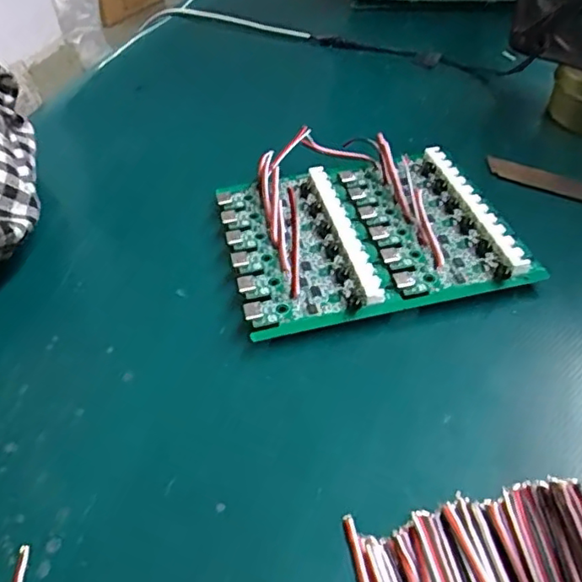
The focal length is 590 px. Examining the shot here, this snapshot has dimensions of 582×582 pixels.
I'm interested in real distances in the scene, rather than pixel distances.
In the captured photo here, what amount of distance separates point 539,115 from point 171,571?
313 mm

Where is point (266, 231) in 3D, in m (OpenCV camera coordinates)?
(-0.011, -0.028, 0.277)

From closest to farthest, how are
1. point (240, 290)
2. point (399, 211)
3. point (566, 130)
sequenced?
point (240, 290) → point (399, 211) → point (566, 130)

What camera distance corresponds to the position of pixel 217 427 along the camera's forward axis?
0.213 meters

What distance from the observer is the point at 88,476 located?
20.3cm

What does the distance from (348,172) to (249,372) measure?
0.124 m

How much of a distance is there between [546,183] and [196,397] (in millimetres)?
201

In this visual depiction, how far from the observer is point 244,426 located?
0.697 feet

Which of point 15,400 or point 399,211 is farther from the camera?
point 399,211

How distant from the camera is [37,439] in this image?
213mm

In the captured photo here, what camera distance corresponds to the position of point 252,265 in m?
0.260

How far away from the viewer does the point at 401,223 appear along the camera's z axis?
27.2 cm

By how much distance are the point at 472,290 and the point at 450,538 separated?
0.105 meters

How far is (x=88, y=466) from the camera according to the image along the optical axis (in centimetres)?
20.5

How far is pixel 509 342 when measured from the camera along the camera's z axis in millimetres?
229

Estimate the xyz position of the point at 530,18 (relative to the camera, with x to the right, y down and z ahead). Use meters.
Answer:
(0.135, -0.154, 0.332)

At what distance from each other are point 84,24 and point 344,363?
217.5 centimetres

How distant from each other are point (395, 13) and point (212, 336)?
0.339m

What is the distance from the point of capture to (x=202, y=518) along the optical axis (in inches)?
7.47

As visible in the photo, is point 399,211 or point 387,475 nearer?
point 387,475

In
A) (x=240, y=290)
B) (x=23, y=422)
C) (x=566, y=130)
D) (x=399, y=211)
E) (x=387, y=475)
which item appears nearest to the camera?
(x=387, y=475)

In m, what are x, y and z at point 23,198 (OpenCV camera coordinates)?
(-0.122, -0.042, 0.270)
